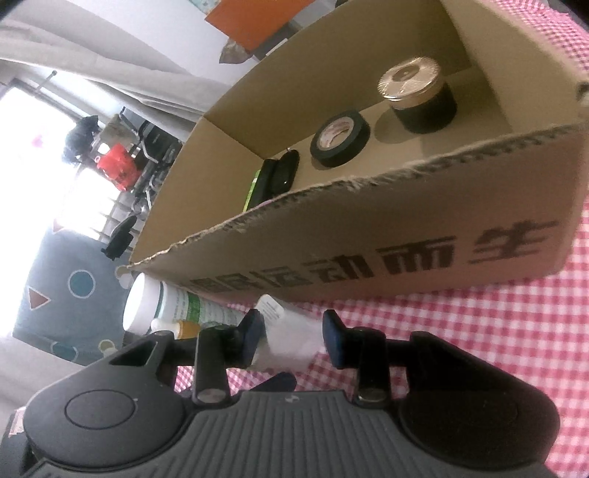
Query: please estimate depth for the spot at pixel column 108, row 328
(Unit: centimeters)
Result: 164.8
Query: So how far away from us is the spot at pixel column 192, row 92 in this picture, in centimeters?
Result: 97.6
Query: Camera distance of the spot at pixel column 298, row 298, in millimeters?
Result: 197
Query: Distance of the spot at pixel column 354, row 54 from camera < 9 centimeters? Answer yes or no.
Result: no
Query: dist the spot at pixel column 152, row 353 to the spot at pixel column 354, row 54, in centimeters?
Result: 26.8
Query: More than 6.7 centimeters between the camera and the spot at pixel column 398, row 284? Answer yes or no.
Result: yes
